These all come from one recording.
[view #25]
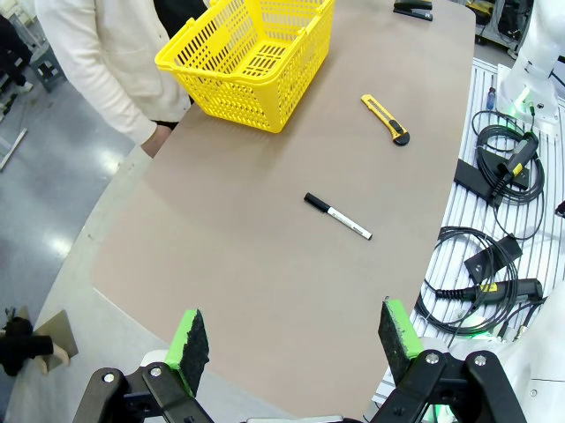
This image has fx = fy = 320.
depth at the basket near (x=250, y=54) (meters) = 0.74
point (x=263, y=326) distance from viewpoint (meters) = 0.49
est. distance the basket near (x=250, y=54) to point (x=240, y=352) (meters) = 0.68
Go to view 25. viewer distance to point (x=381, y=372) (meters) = 0.44
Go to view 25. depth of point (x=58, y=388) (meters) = 1.31
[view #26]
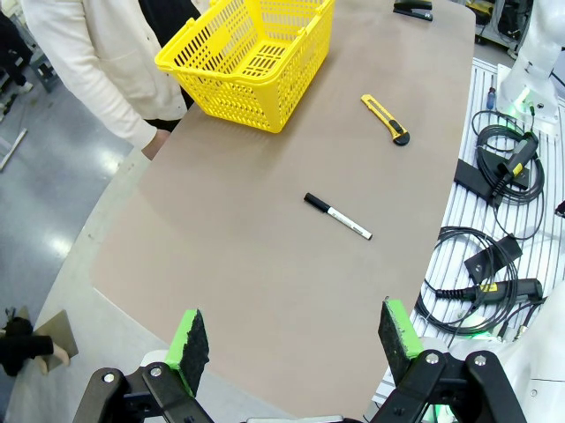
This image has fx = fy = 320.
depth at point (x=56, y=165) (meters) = 2.01
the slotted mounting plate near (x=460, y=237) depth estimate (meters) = 0.63
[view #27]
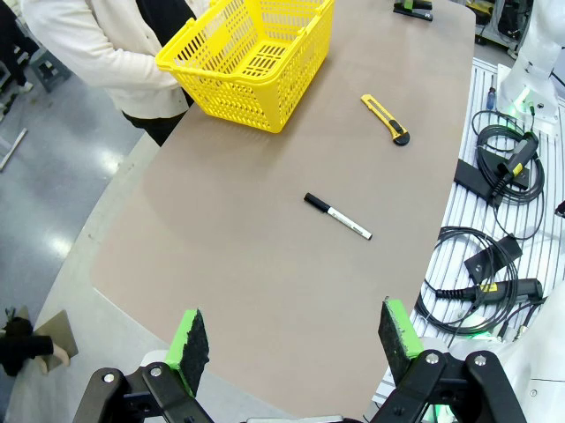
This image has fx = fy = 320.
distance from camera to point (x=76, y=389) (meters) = 1.31
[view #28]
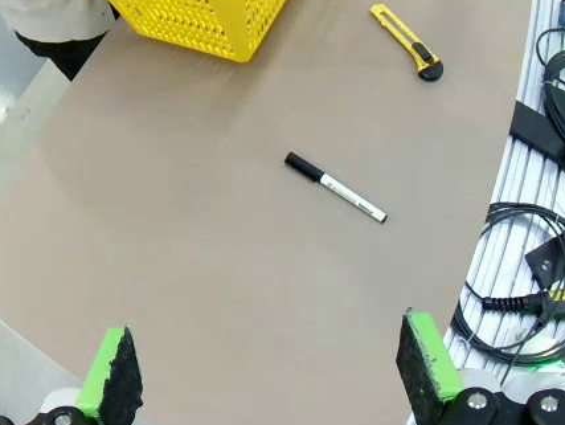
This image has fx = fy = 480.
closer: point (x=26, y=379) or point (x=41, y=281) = point (x=41, y=281)
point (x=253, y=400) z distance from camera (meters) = 0.48
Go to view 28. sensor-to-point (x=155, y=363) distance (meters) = 0.50
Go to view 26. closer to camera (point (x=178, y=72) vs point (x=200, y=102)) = point (x=178, y=72)
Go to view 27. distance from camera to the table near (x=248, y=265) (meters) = 0.54
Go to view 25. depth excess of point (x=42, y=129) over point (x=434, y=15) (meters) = 1.50
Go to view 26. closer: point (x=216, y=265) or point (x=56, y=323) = point (x=216, y=265)
